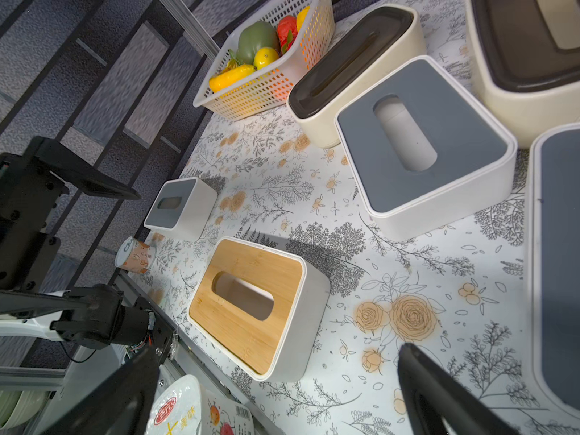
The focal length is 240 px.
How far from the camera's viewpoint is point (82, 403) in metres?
0.06

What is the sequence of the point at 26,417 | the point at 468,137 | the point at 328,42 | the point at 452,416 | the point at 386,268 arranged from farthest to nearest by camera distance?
the point at 26,417, the point at 328,42, the point at 386,268, the point at 468,137, the point at 452,416

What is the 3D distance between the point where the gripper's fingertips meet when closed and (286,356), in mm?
167

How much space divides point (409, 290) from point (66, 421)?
0.26 meters

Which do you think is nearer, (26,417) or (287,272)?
(287,272)

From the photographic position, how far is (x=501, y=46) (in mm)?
232

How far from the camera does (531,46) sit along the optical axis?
0.22 meters

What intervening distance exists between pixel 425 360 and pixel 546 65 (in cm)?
25.2

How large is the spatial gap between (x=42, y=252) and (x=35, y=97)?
59.0 cm

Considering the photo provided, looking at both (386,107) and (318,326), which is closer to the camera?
(318,326)

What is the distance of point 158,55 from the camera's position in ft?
2.37

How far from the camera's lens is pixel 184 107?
79.5 centimetres

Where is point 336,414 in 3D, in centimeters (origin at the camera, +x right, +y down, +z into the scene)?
(4.4, 17.9, 23.8)

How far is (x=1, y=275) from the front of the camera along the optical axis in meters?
0.18

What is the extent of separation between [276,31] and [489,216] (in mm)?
561

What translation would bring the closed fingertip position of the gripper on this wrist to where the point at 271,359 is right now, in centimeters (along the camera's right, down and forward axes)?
(-1.4, 7.8, 14.1)

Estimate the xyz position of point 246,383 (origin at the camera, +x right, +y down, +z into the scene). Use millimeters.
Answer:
(-56, 198, 306)

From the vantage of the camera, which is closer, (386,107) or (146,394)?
(146,394)

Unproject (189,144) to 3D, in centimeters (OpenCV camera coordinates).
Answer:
(-34.8, -23.5, 81.5)

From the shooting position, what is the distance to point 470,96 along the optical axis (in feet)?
0.79

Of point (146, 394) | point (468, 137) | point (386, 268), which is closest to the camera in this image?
point (146, 394)

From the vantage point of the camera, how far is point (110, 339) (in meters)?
0.40

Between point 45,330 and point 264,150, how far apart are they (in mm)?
462

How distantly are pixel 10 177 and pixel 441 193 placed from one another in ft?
1.16

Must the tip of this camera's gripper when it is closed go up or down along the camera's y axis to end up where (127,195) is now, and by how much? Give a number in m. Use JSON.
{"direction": "up", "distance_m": 0.072}

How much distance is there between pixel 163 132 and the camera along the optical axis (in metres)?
0.75

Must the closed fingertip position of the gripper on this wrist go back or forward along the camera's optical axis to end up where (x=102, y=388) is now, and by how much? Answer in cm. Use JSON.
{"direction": "back", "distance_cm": 2.6}
